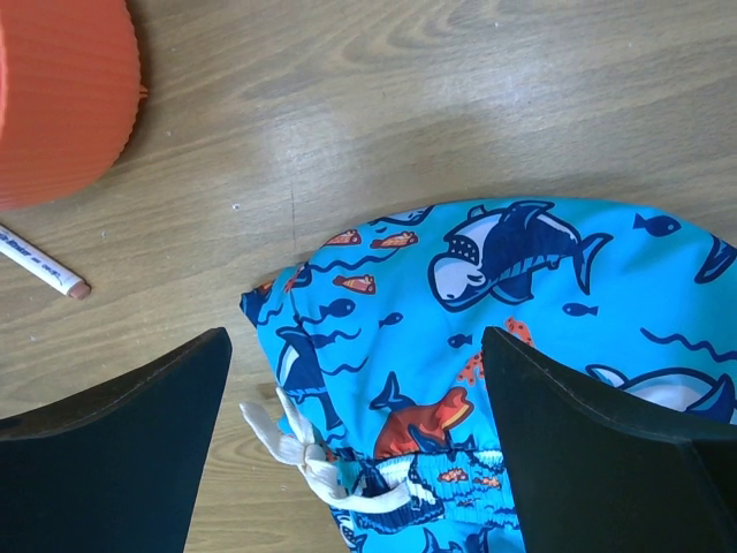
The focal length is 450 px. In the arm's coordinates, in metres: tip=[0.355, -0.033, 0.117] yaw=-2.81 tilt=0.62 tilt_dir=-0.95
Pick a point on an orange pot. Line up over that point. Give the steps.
Orange pot: at (70, 66)
Spot straight below the gripper: (386, 281)
Offset right in the picture ~ -0.116 m
Offset up in the picture ~ 0.092 m
Picture right, in the arm's axes = (cos(yaw), sin(yaw)) = (cos(-2.81), sin(-2.81)) = (-0.946, -0.326)
Picture up, in the arm's axes = (-sin(yaw), cos(yaw)) = (0.326, -0.946)
Move = offset right * picture right + offset up * picture up = -0.116 * (-0.946, -0.326) + 0.092 * (0.326, -0.946) = (0.140, -0.049) m
Target = tip + move = (0.355, -0.033) + (0.140, -0.049) = (0.495, -0.082) m
Distance to move = sqrt(0.140**2 + (-0.049)**2) = 0.148 m
Already lined up (within 0.02 m)? 0.148 >= 0.02, so no
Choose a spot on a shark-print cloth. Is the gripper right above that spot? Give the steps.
Shark-print cloth: at (620, 290)
Spot straight below the gripper: (386, 281)
Offset right in the picture ~ 0.099 m
Offset up in the picture ~ 0.004 m
Picture right, in the arm's axes = (cos(yaw), sin(yaw)) = (cos(-2.81), sin(-2.81)) = (-0.946, -0.326)
Picture up, in the arm's axes = (-sin(yaw), cos(yaw)) = (0.326, -0.946)
Move = offset right * picture right + offset up * picture up = 0.099 * (-0.946, -0.326) + 0.004 * (0.326, -0.946) = (-0.092, -0.036) m
Target = tip + move = (0.355, -0.033) + (-0.092, -0.036) = (0.263, -0.069) m
Distance to move = sqrt((-0.092)**2 + (-0.036)**2) = 0.099 m
Lined up (within 0.02 m)? 0.099 >= 0.02, so no
